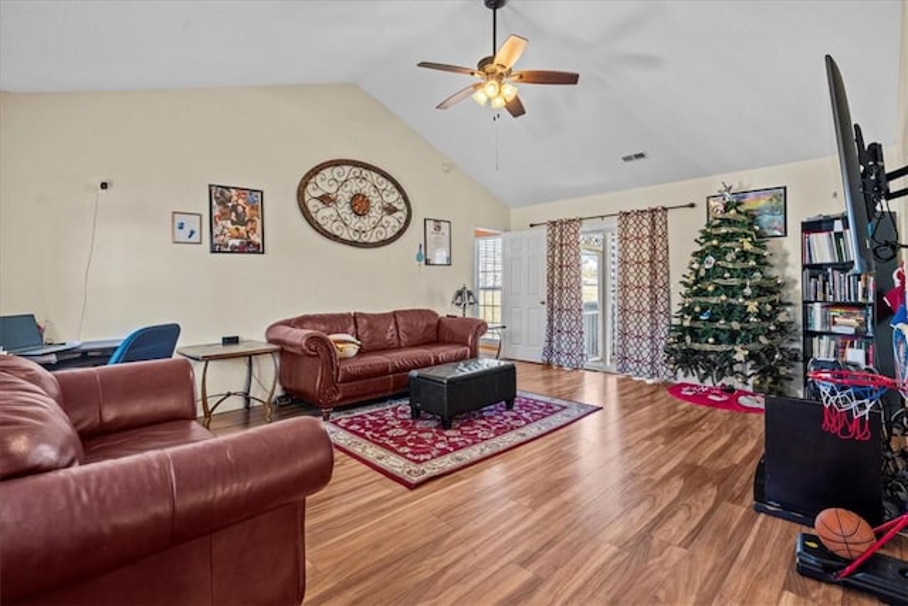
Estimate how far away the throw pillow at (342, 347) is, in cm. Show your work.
Endpoints: (330, 342), (360, 342)
Real size ≈ 28.6 cm
Apparent size = 360 - 330 = 30 px
Focal length ≈ 430 px
Depth = focal length * real size / apparent size = 430 * 28.6 / 30 = 409.9 cm
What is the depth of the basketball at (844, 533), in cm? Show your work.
Endpoints: (822, 510), (865, 552)
Real size ≈ 23.7 cm
Apparent size = sqrt((865 - 822)^2 + (552 - 510)^2) = 60 px
Depth = focal length * real size / apparent size = 430 * 23.7 / 60 = 169.8 cm
